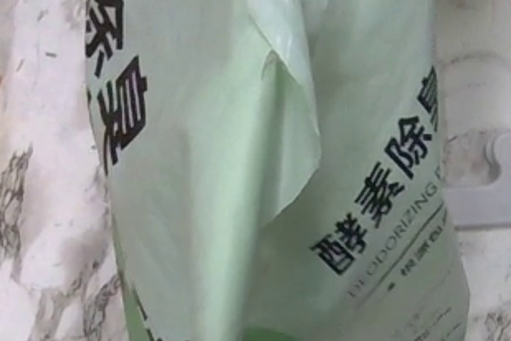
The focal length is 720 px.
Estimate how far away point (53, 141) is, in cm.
39.5
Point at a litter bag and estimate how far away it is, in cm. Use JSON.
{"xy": [263, 12], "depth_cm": 11.2}
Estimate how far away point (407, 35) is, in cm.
14.5
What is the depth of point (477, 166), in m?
0.357
